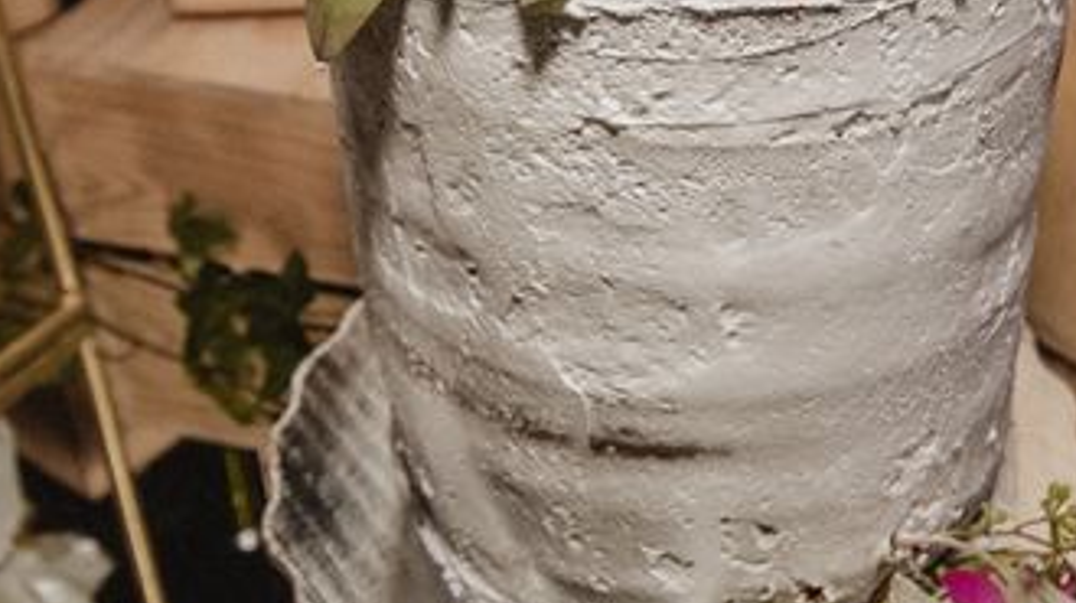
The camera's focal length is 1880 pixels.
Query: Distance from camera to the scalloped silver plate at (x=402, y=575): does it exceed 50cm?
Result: no
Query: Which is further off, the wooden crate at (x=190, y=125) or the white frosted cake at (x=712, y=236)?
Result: the wooden crate
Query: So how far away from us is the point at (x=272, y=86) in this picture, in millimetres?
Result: around 520mm
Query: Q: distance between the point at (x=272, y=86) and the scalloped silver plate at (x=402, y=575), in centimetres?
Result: around 16cm
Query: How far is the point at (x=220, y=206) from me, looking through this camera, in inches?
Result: around 21in
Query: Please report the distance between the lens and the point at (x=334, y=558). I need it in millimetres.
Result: around 424mm
